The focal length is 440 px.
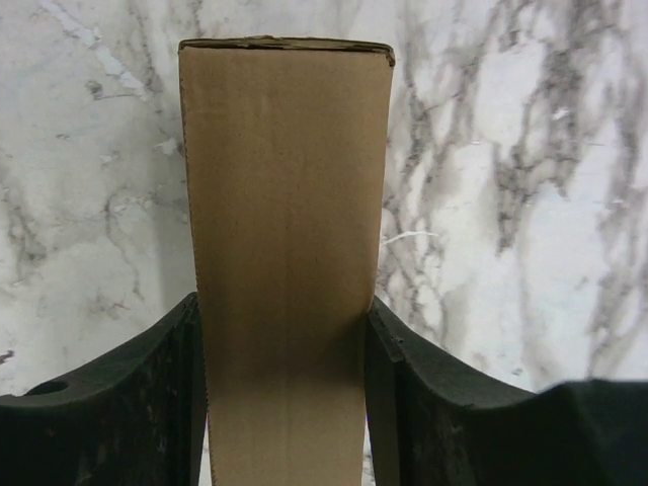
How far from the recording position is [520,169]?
26.9 cm

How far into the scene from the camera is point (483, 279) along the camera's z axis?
0.949ft

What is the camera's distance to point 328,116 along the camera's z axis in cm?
10.6

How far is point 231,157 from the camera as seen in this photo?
0.348 ft

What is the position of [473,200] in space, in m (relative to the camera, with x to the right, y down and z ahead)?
(0.088, -0.025, 0.265)

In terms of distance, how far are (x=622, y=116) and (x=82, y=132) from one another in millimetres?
307

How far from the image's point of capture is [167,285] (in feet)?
0.724

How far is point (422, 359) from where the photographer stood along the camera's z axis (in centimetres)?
8.7

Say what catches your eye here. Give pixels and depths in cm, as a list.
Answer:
- box (287, 203): 11.1 cm

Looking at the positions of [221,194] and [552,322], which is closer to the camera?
[221,194]

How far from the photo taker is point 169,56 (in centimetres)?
18.7

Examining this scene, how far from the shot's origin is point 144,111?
191mm

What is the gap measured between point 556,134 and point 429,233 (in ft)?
0.320

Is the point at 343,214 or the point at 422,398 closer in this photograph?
the point at 422,398

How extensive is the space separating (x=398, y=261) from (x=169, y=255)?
0.425 feet

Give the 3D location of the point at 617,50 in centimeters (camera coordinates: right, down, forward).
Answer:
(17.0, -11.2, 26.2)

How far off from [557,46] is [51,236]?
281 mm

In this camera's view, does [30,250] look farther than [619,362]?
No
